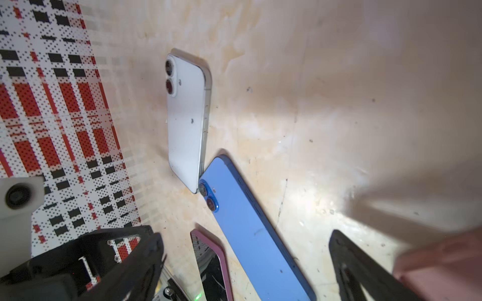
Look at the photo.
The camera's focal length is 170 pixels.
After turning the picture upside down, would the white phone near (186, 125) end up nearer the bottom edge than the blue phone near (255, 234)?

yes

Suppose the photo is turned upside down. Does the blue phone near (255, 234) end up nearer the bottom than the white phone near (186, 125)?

no

